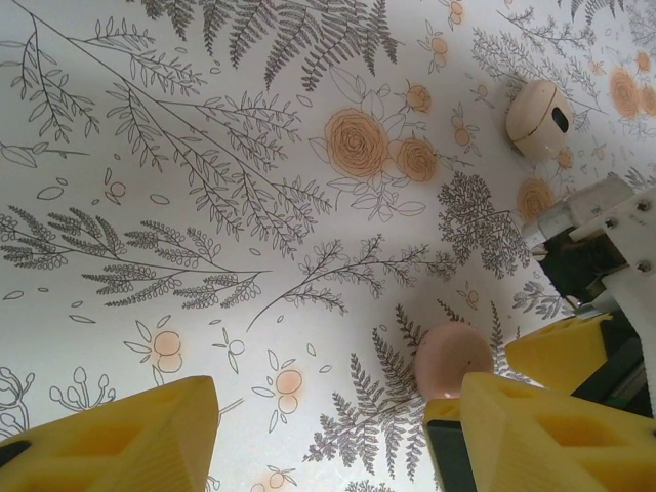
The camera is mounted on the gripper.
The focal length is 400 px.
Which is nearer to the camera, would you say: the spot at pixel <349, 199> or the spot at pixel <513, 27>?
spot at pixel <349, 199>

Give me the depth of the spot at pixel <506, 78>. Measure in cm. Round it. Number only.
28

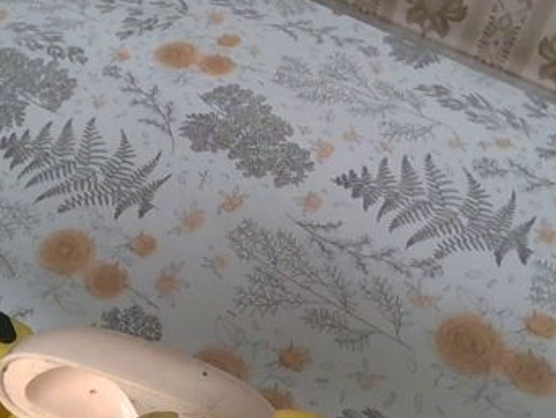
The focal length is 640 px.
Which is nearer to the camera, would you say: the spot at pixel <168, 301> or the spot at pixel <532, 174>?
spot at pixel <168, 301>

Give me the depth of the spot at pixel <364, 384>. Measure in cm. Round it. Number only.
42

